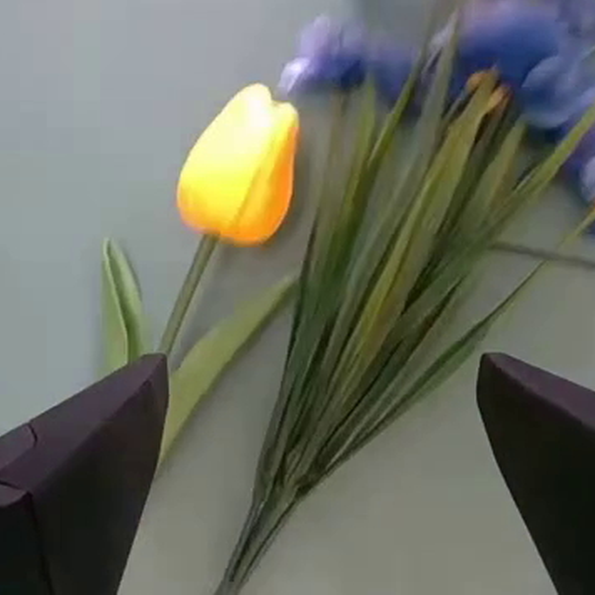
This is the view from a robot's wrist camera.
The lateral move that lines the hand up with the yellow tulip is 2.4 cm to the left.
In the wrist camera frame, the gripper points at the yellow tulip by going up.
